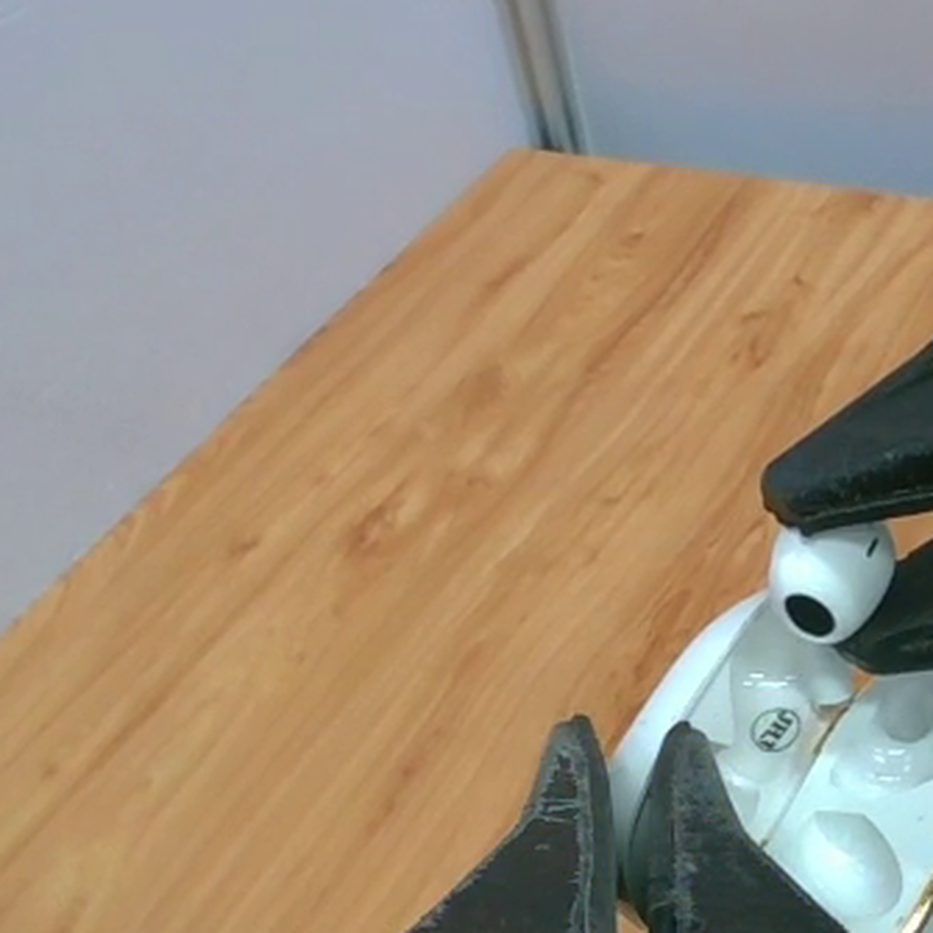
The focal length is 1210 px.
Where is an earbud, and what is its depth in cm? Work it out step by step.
Location: (834, 577)
Endpoints: (770, 584), (887, 584)
Size in pixels = 887 - 770 = 117 px
Real size ≈ 1.4 cm
Distance = focal length * real size / size in pixels = 1210 * 1.4 / 117 = 14.5 cm
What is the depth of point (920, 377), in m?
0.148
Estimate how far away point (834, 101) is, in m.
0.774
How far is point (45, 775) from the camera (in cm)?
55.3
